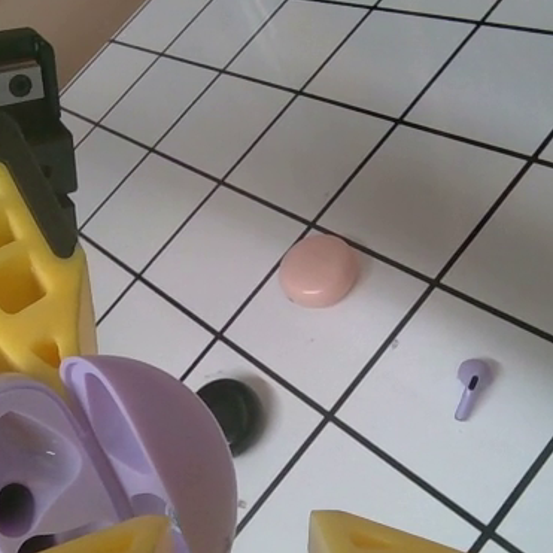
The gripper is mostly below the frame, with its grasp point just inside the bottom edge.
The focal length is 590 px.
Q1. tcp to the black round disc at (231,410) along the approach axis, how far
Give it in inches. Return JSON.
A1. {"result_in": 8.7}

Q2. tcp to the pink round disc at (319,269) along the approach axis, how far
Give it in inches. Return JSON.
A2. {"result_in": 10.8}

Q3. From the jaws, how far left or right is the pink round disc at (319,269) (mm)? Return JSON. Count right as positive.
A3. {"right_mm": 54}

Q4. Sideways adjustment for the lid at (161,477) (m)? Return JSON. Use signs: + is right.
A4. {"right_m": -0.012}

